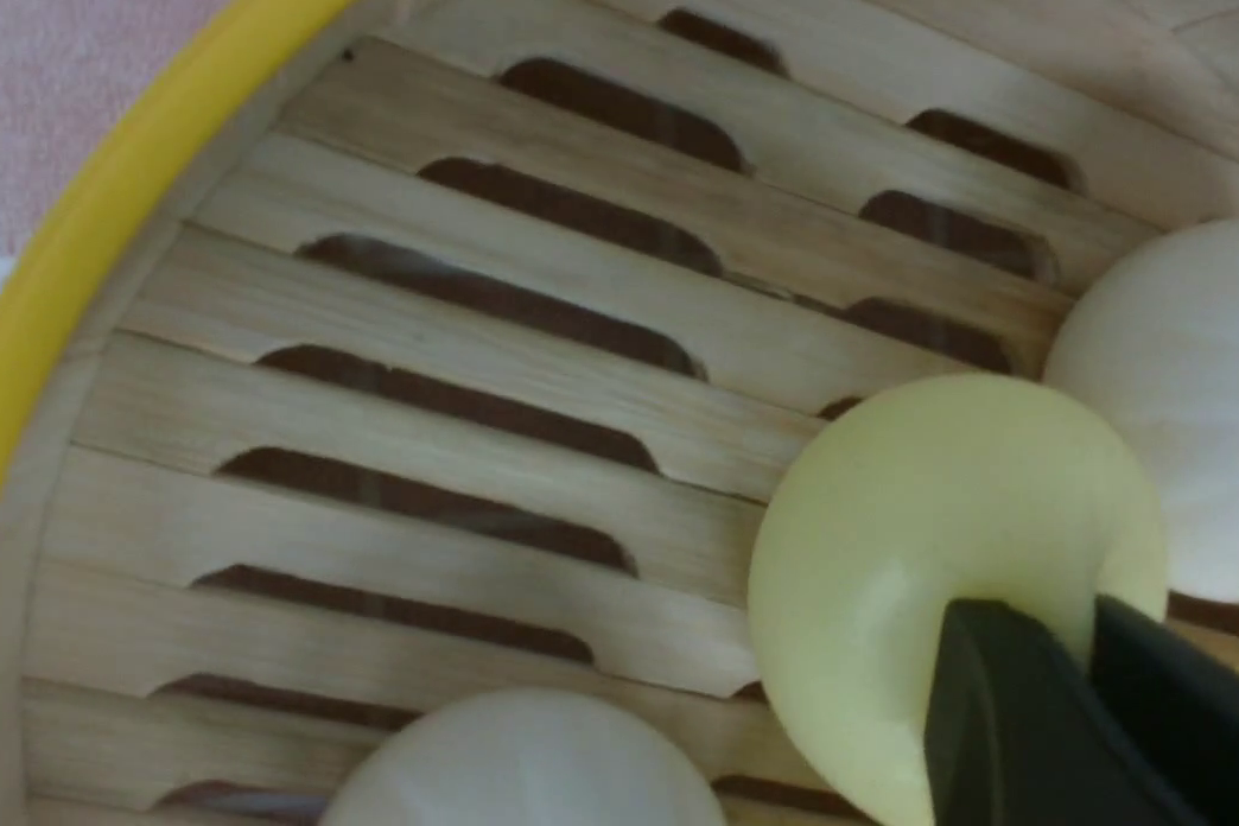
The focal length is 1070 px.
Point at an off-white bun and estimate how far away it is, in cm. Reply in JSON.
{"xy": [1217, 388], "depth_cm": 13.7}
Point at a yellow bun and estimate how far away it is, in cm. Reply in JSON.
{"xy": [917, 531], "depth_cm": 11.0}
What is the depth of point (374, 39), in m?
0.132
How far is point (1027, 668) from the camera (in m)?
0.099
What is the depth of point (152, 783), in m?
0.132
